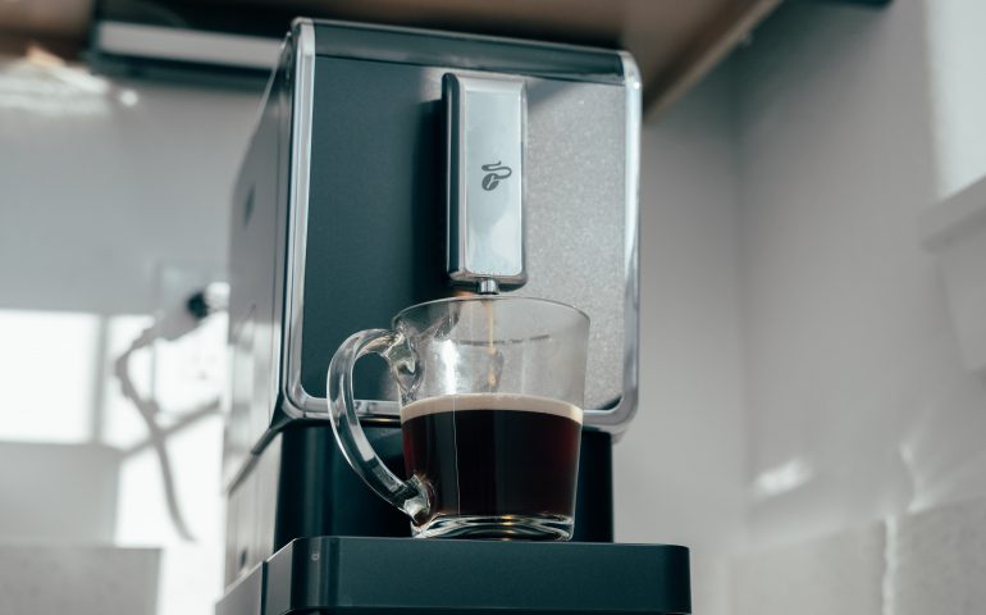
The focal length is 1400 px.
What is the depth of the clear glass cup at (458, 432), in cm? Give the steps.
Edges: (327, 411), (583, 412)
Physical size ≈ 15.0 cm
Size in pixels = √((583 - 327)² + (412 - 411)²) = 256 px
Depth = focal length × physical size / size in pixels = 1400 × 15.0 / 256 = 82.0 cm
